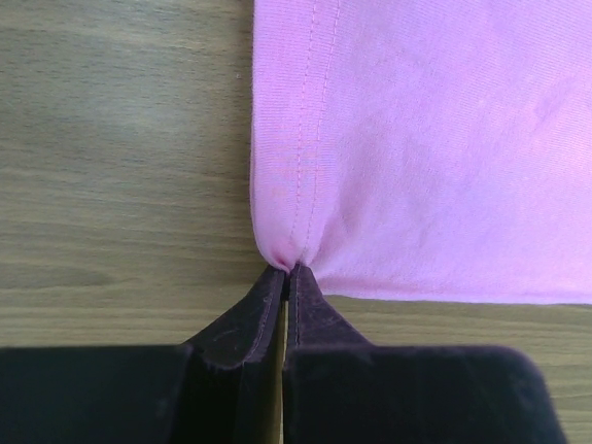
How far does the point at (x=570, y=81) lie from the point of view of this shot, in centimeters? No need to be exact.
about 13 centimeters
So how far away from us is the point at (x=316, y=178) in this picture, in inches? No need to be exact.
about 5 inches
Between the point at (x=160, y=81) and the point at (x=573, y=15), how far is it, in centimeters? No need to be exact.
about 12 centimeters
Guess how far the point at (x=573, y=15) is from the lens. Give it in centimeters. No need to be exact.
about 12 centimeters
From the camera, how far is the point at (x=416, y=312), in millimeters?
about 168 millimeters
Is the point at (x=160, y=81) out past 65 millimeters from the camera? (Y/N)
Y
